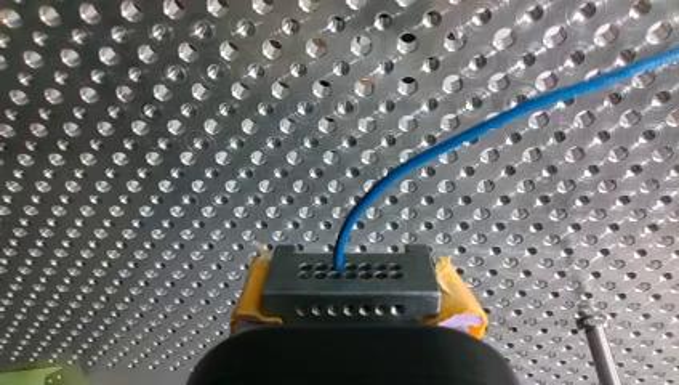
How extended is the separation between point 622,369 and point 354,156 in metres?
0.27

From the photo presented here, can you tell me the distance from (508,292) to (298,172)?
158mm

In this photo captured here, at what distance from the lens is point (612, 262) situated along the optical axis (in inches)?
11.15

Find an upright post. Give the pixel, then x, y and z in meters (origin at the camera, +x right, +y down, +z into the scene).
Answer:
(598, 353), at (0.162, 0.093, 0.305)

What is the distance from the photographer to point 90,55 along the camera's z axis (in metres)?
0.23

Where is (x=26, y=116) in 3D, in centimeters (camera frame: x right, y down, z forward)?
(-16.9, -4.8, 25.9)

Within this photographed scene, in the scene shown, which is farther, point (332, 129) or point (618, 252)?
point (618, 252)

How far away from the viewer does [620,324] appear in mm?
324

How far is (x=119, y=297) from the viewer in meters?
0.36

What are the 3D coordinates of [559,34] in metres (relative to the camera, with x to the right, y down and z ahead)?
(0.090, -0.071, 0.200)

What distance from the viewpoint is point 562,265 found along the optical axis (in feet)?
0.95

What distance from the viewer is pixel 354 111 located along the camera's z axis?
0.23 m

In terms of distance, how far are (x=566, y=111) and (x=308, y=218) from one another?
148 millimetres

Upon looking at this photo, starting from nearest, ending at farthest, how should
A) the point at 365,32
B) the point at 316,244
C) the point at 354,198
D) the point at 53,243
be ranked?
the point at 365,32 < the point at 354,198 < the point at 316,244 < the point at 53,243

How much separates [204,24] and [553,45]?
0.15m

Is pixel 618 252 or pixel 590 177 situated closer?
pixel 590 177

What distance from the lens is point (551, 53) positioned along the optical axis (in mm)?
205

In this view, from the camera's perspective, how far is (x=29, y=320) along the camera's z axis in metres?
0.40
